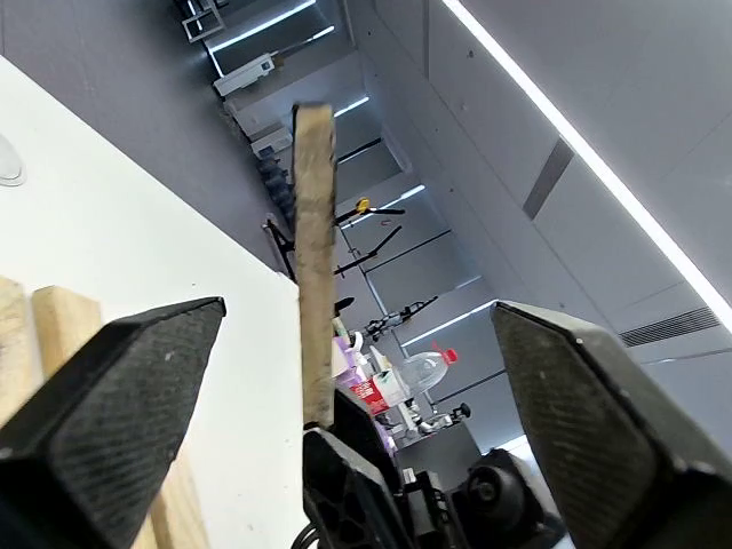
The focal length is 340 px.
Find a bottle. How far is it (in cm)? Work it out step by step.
Pixel: (420, 372)
Edge pixels: (400, 364), (415, 395)
Size in the image = √((415 − 400)² + (395 − 364)²) = 34 px
Physical size ≈ 7.8 cm
Distance from the camera = focal length × physical size ÷ size in the image = 340 × 7.8 ÷ 34 = 78.0 cm
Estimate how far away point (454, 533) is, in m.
0.156
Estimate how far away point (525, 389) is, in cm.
7.9
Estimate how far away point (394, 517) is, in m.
0.130
